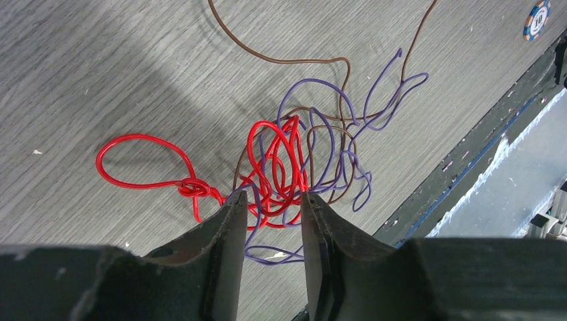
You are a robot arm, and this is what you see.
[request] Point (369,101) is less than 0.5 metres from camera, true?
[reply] Yes
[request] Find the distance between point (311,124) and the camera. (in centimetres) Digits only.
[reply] 21.0
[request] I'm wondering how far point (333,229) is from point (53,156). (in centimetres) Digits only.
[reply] 13.7
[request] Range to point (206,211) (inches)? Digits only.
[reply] 7.8
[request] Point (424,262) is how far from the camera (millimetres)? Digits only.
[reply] 35
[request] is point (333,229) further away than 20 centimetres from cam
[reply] No
